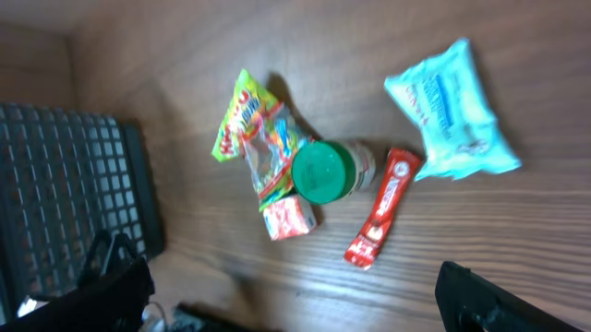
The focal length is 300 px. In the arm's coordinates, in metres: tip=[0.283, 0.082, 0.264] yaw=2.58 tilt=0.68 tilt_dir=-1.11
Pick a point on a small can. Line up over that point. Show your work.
Small can: at (333, 166)
Spot straight below the gripper: (438, 178)
Error right in the image ≈ -0.082 m
Error up in the image ≈ 0.014 m
Image right, in the arm's axes = (cos(yaw), sin(yaw)) = (cos(2.58), sin(2.58)) = (-0.846, 0.533)
Image up, in the arm's axes = (-sin(yaw), cos(yaw)) = (-0.533, -0.846)
Move = error right × image right + error up × image up = -0.082 × (-0.846, 0.533) + 0.014 × (-0.533, -0.846) = (0.062, -0.056) m
Goal = tip + move = (0.283, 0.082) + (0.062, -0.056) = (0.345, 0.026) m
Length of the move = √(0.062² + (-0.056)²) = 0.084 m
Lined up already (within 0.02 m)? 0.084 ≥ 0.02, so no
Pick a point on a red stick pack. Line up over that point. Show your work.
Red stick pack: at (362, 253)
Spot straight below the gripper: (438, 178)
Error right in the image ≈ -0.077 m
Error up in the image ≈ -0.094 m
Image right, in the arm's axes = (cos(yaw), sin(yaw)) = (cos(2.58), sin(2.58)) = (-0.846, 0.533)
Image up, in the arm's axes = (-sin(yaw), cos(yaw)) = (-0.533, -0.846)
Move = error right × image right + error up × image up = -0.077 × (-0.846, 0.533) + (-0.094) × (-0.533, -0.846) = (0.115, 0.038) m
Goal = tip + move = (0.283, 0.082) + (0.115, 0.038) = (0.398, 0.120) m
Length of the move = √(0.115² + 0.038²) = 0.121 m
Lined up already (within 0.02 m)? 0.121 ≥ 0.02, so no
